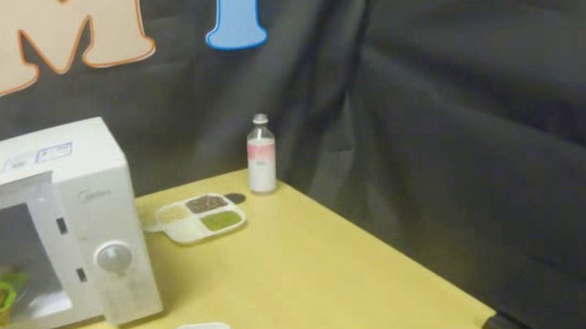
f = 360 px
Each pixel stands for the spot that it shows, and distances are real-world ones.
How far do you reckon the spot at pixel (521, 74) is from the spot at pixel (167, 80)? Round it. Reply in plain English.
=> My estimate is 32 inches.
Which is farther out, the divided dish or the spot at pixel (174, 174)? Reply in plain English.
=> The spot at pixel (174, 174), I'd say.
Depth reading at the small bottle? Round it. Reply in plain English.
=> Approximately 29 inches.
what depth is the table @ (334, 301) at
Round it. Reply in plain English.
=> About 18 inches from the camera.
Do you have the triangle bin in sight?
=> No.
